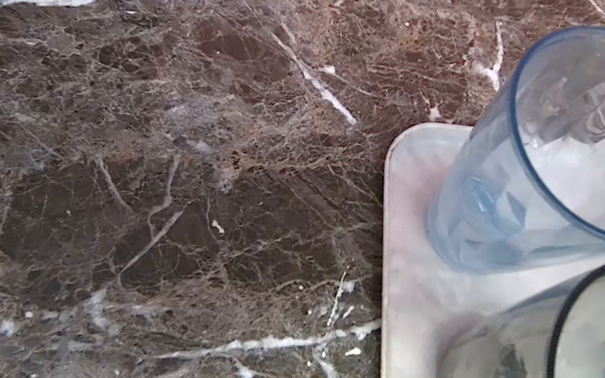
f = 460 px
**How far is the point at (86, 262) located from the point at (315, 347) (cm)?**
13.6 centimeters

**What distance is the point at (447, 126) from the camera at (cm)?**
30.1 centimeters

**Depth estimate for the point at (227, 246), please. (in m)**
0.284 meters

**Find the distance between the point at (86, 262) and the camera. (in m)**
0.279 meters

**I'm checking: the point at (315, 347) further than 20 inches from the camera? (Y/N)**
N

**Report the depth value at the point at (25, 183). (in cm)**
29.1 centimeters

